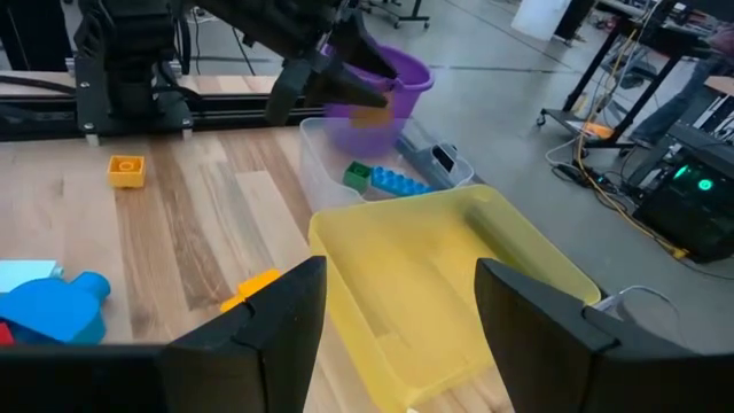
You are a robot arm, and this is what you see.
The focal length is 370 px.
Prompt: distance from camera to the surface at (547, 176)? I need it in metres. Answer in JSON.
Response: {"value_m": 2.576}

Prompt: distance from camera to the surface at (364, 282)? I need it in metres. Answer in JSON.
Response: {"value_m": 0.396}

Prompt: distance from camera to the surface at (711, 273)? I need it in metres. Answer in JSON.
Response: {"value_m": 2.139}

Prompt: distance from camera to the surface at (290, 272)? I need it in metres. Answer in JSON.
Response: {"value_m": 0.094}

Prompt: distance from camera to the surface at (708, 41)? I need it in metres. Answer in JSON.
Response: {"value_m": 2.414}

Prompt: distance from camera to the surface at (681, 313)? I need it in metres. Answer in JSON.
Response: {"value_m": 1.818}

